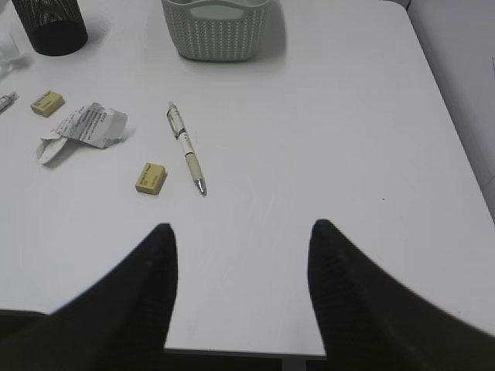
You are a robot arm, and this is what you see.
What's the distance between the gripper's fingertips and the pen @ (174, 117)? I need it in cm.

36.4 centimetres

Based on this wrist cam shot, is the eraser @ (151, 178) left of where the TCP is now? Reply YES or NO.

YES

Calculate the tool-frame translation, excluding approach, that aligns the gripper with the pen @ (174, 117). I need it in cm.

left 8.0 centimetres, down 5.9 centimetres

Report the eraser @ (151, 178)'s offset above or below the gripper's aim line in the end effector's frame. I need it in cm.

down 9.9 centimetres

